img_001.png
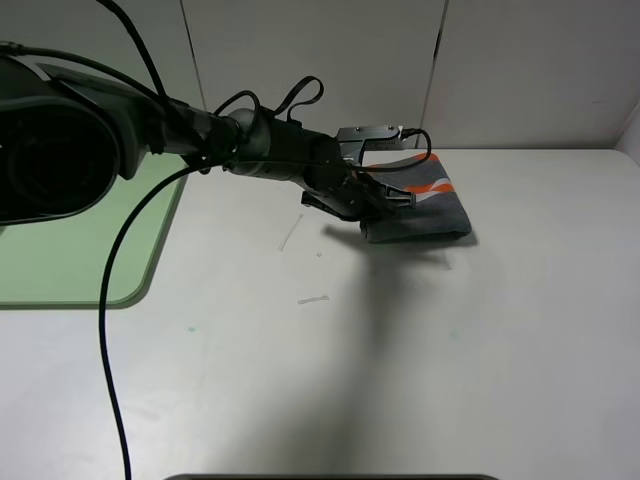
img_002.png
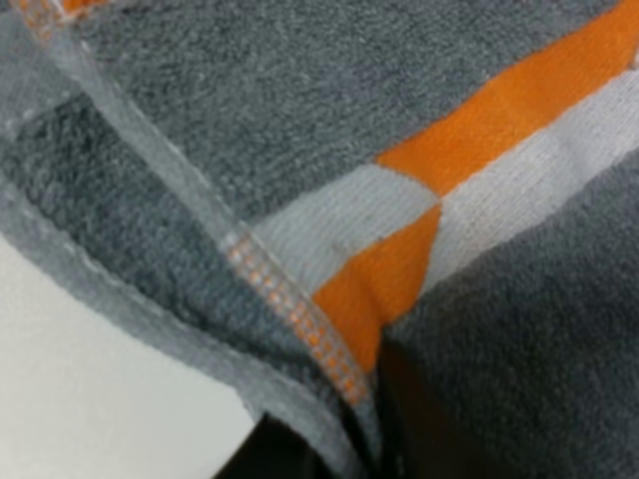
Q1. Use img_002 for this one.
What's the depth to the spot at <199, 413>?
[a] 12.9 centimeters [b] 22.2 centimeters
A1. [a] 12.9 centimeters

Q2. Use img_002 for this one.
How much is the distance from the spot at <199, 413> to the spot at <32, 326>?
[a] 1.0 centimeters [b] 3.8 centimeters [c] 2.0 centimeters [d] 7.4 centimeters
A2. [b] 3.8 centimeters

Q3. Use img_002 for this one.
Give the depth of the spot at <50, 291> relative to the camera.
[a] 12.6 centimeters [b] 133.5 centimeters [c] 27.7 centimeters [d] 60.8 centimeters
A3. [a] 12.6 centimeters

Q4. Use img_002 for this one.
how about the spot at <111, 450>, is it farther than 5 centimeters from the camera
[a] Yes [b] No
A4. [a] Yes

